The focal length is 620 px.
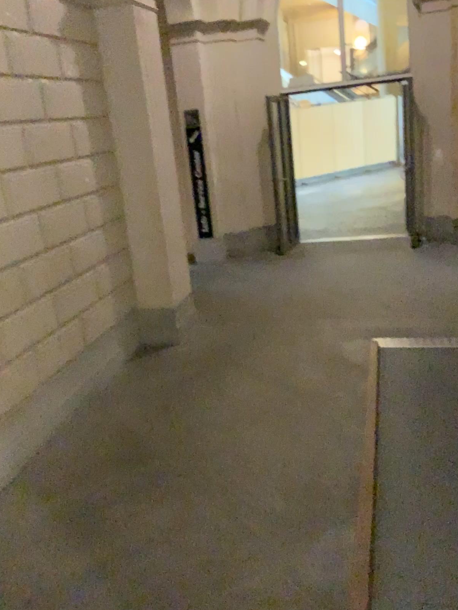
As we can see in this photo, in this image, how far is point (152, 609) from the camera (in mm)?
2577

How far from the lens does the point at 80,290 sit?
468cm

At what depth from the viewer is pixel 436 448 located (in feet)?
10.3

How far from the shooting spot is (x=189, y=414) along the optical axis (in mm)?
4177

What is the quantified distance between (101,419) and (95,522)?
1.12m

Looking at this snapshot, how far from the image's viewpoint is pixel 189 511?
316 cm

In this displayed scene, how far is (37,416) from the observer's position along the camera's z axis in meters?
4.06

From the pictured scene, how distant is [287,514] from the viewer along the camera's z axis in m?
3.05

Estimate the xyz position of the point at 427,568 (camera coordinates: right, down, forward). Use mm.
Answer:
(706, 936, 2250)

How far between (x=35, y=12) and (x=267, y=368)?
9.94 feet

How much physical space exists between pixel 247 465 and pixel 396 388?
113cm

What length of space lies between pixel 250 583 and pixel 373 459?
2.69 ft

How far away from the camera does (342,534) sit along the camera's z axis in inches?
113

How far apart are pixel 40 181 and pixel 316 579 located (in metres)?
2.95

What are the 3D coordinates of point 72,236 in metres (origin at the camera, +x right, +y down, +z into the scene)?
(-1.17, -0.51, 4.54)

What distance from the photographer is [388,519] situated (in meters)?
2.55

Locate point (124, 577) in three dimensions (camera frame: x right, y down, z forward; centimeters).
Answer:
(-46, 120, 276)
